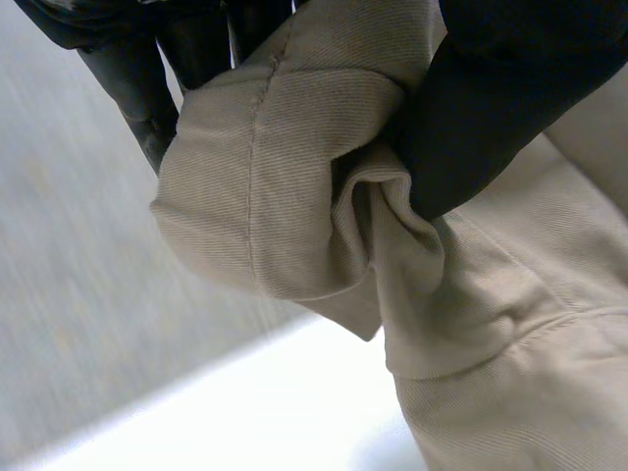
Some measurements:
**Question:** how far away is the spot at (114,289) from the spot at (34,330)
Use mm. No need to be exact. Leave out the unit.
**Answer:** 125

**Question:** Find the real distance, not the image one, between the spot at (95,347) and the spot at (136,169). Use mm. No need to be exact. Leave out the unit.
**Answer:** 303

**Question:** What's the z-distance of the spot at (34,330) from the camera, in mm? No need to be exact. Leave out the unit.
**Answer:** 593

**Question:** Is the separation between the spot at (136,169) and the camera under 1000 mm? (Y/N)
**Answer:** Y

**Question:** Find out if the spot at (95,347) is farther than 300 mm from the camera
(Y/N)
**Answer:** Y

**Question:** Estimate, in the real 3D scene, the distance from the spot at (305,340) to the spot at (190,324). Use mm. No need to be exact. Leave out the unit.
**Answer:** 208

